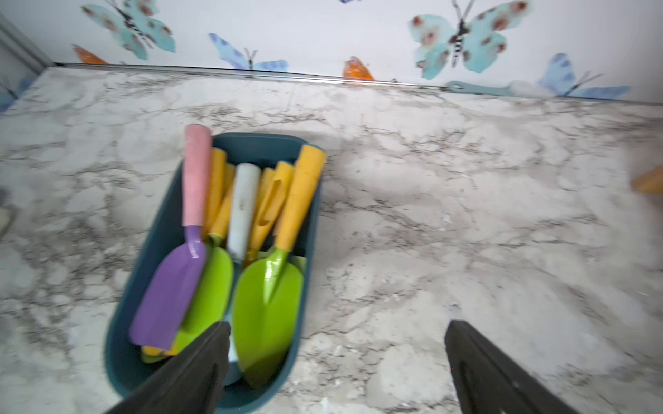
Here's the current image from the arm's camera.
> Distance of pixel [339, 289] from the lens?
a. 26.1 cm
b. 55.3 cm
a.
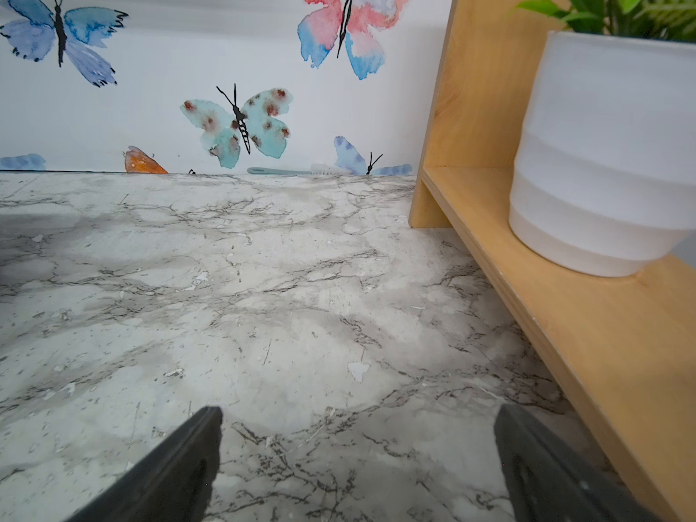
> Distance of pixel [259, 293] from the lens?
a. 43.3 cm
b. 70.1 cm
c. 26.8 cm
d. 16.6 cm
c.
